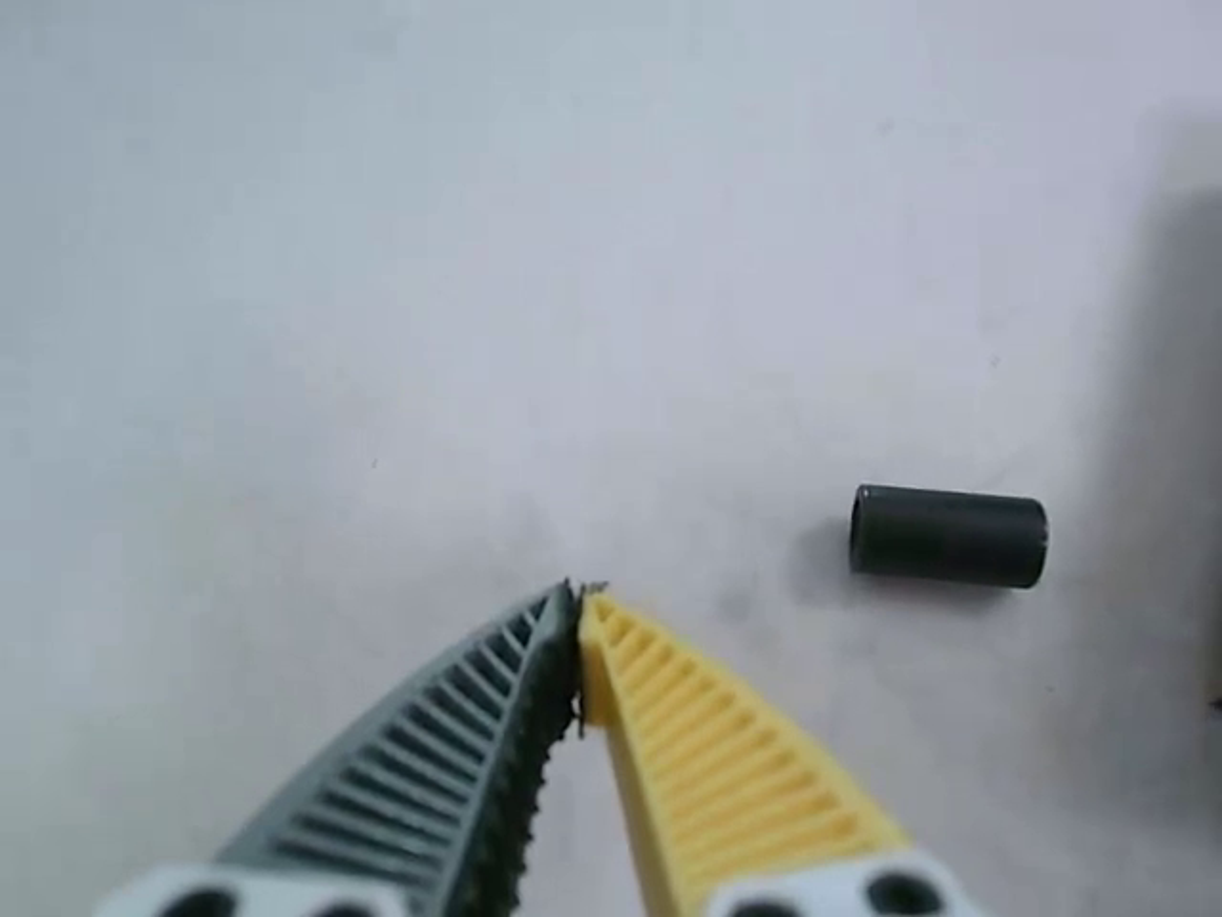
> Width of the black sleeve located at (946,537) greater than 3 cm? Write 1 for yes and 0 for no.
0
